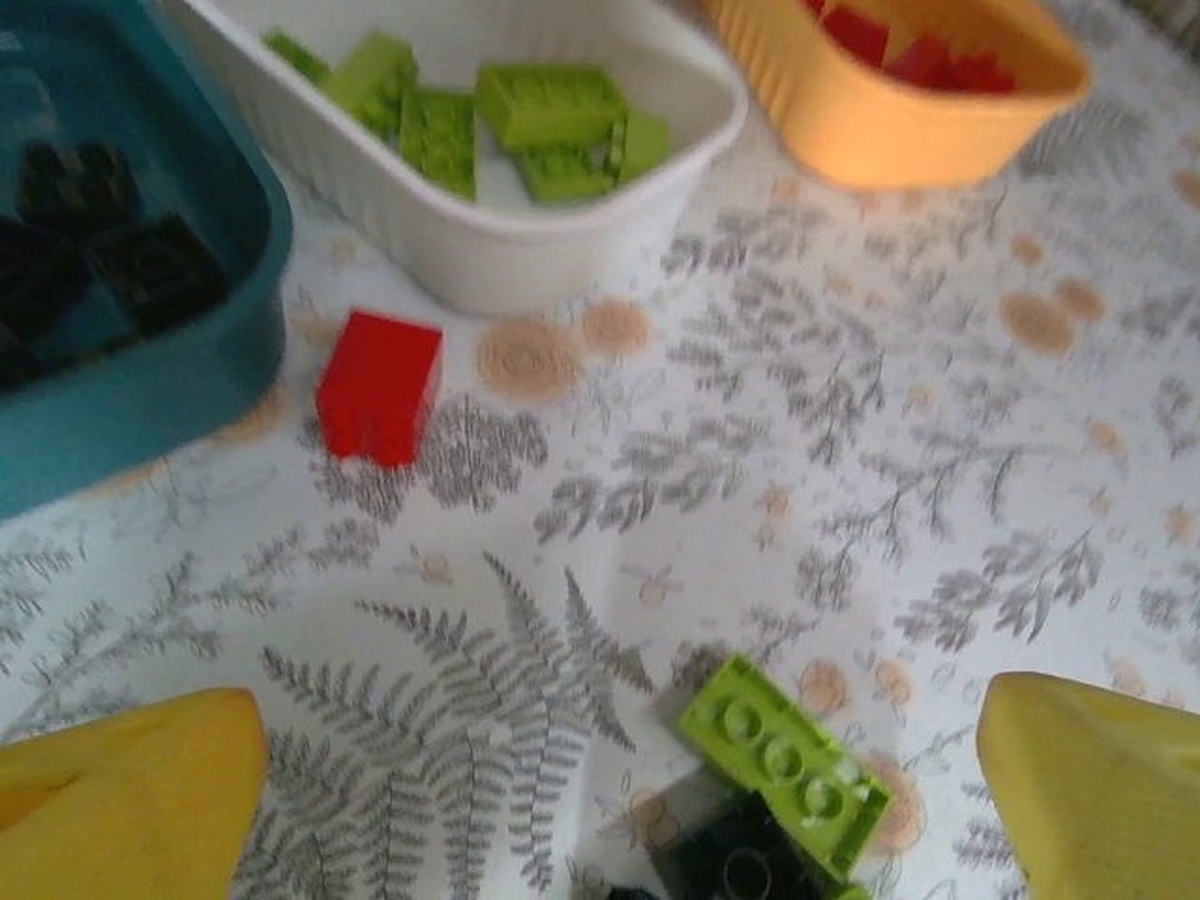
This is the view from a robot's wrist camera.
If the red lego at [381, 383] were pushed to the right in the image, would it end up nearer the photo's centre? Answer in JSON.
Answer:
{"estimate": "yes"}
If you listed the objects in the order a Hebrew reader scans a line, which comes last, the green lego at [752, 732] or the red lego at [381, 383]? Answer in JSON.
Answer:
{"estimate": "the red lego"}
